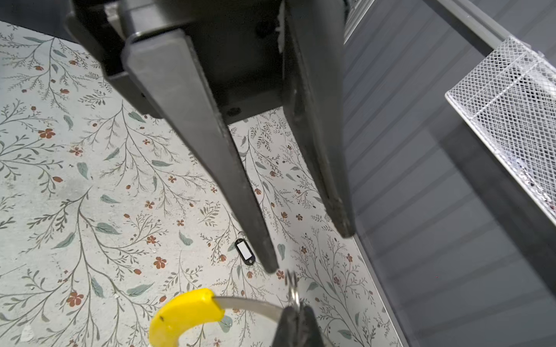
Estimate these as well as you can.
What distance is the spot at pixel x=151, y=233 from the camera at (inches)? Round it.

16 in.

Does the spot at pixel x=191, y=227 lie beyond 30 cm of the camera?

Yes.

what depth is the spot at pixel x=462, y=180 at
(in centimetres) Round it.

48 cm.

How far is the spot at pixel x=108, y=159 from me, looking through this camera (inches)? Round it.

18 in.

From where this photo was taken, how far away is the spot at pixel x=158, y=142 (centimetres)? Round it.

52 cm.

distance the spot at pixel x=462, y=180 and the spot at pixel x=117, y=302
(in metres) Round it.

0.59 m.

